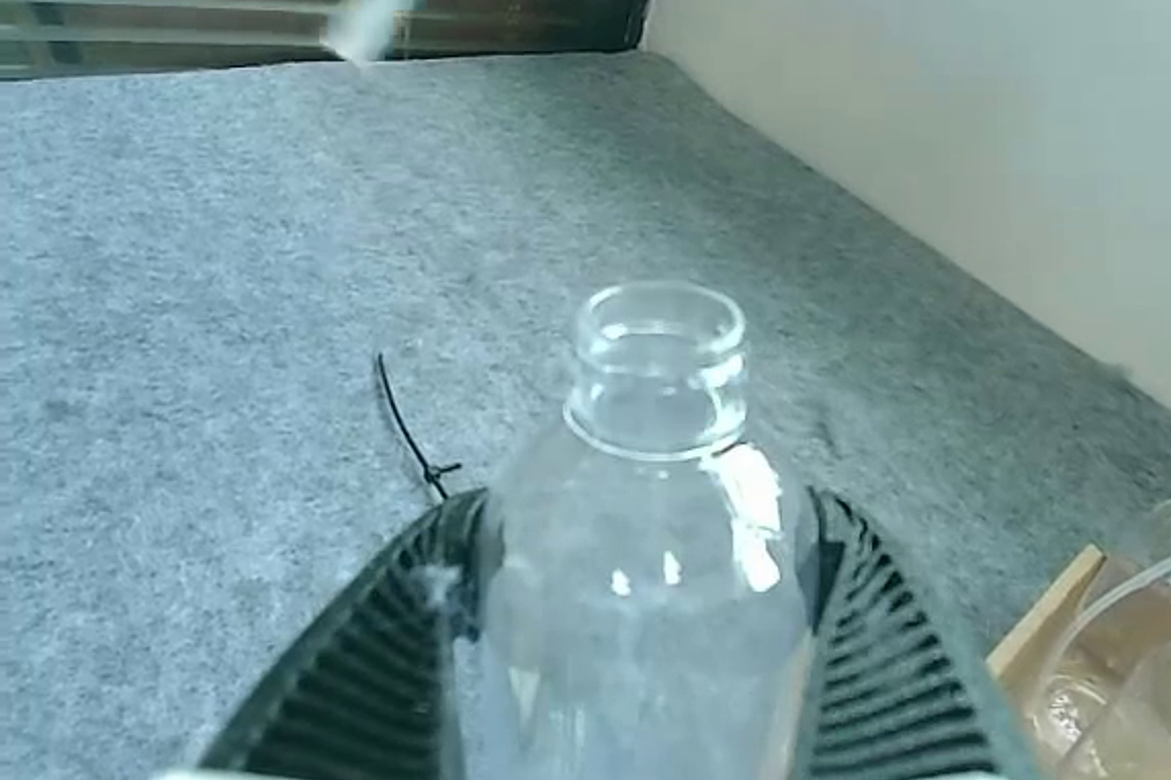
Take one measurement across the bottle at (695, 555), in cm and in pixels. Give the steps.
Actual size ≈ 4.1 cm
Opposite edges: (480, 555), (815, 555)
Size in pixels = 815 - 480 = 335 px
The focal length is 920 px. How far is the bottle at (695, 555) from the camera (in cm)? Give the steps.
Depth = focal length * actual size / size in pixels = 920 * 4.1 / 335 = 11.3 cm
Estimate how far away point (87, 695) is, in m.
0.247
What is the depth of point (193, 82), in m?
0.546
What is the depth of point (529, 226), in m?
0.488
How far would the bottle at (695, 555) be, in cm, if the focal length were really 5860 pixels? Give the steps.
Depth = focal length * actual size / size in pixels = 5860 * 4.1 / 335 = 71.7 cm
